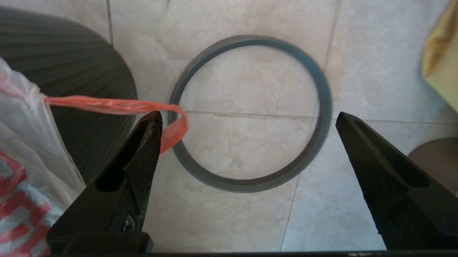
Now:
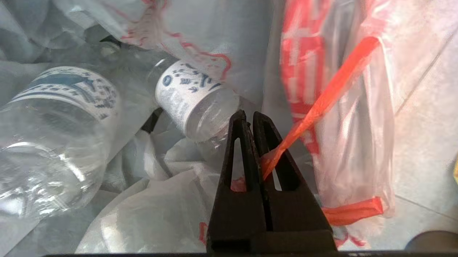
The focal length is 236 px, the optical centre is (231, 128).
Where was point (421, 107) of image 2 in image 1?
[357, 13]
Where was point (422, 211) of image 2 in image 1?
[406, 127]
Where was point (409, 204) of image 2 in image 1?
[388, 124]
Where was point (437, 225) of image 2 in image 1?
[429, 136]
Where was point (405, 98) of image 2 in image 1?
[333, 10]
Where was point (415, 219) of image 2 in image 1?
[402, 138]
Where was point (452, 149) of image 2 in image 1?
[413, 49]
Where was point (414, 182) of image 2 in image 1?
[385, 99]
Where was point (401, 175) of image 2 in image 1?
[366, 97]
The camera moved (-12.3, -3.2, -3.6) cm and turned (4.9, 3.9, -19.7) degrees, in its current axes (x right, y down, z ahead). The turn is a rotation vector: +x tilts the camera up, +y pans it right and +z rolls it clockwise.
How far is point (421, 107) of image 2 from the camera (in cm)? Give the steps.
Match in image 1: (357, 13)
Lens distortion: too large to triangulate
Depth ≈ 38.4 cm
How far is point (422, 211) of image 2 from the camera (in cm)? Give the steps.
Match in image 1: (406, 127)
Lens distortion: too large to triangulate
Depth ≈ 46.7 cm
